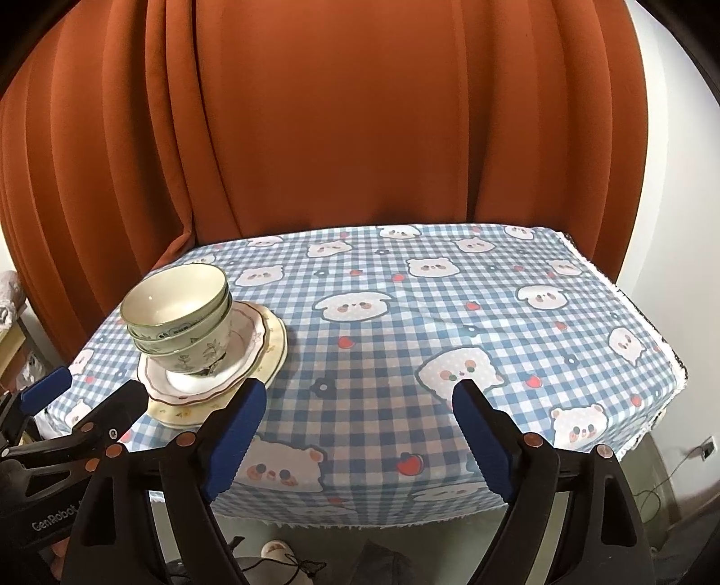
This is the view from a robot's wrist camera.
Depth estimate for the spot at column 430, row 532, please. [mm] 546 millimeters
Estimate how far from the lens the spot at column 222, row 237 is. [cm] 67.0 centimeters
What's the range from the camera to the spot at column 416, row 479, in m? 0.209 meters
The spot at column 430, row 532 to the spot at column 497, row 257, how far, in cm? 71.7 centimeters
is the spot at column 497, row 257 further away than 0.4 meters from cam Yes
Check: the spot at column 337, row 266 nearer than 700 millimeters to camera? Yes
